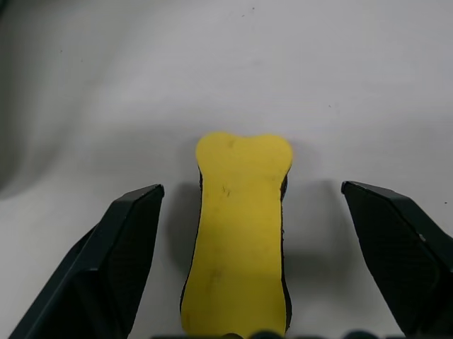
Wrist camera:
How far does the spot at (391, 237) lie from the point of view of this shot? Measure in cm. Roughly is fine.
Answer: ~7 centimeters
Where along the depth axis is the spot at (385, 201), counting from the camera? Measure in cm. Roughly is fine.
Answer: ~8 centimeters
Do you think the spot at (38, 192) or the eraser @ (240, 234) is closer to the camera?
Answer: the eraser @ (240, 234)
